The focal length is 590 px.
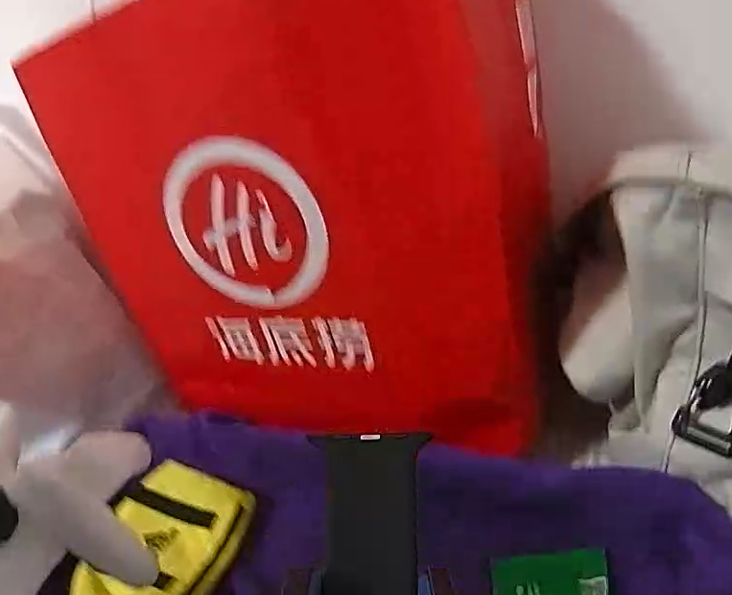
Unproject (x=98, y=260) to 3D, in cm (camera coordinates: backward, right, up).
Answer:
(-40.1, -19.3, 3.4)

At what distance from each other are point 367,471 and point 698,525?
6.84 inches

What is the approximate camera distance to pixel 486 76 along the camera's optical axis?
20.4 cm

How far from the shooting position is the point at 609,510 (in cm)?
24.1

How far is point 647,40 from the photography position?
0.265m

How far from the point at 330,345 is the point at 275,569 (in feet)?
0.387

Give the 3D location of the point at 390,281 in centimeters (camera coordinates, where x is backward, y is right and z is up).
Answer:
(-25.3, 1.1, 0.7)

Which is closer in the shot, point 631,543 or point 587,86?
point 631,543

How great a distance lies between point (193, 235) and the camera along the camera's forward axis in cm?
27.8

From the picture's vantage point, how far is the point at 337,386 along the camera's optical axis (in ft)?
0.979

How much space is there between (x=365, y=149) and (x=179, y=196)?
0.316 feet

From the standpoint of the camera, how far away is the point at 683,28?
9.98 inches

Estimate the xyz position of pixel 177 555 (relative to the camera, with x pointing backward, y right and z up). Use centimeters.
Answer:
(-27.1, -9.8, -12.8)

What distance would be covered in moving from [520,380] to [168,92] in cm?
20.5

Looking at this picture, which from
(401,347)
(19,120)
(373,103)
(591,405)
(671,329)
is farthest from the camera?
(19,120)

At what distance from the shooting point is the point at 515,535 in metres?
0.259

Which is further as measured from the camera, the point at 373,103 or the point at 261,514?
the point at 261,514

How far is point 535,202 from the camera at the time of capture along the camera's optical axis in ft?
0.888

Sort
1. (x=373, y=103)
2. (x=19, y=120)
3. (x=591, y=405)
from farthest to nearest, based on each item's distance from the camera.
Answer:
(x=19, y=120) > (x=591, y=405) > (x=373, y=103)

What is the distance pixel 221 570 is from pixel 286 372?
0.357 ft

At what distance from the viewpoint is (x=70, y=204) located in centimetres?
42.6

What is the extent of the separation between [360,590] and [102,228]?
26.3cm

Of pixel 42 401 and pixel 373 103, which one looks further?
pixel 42 401
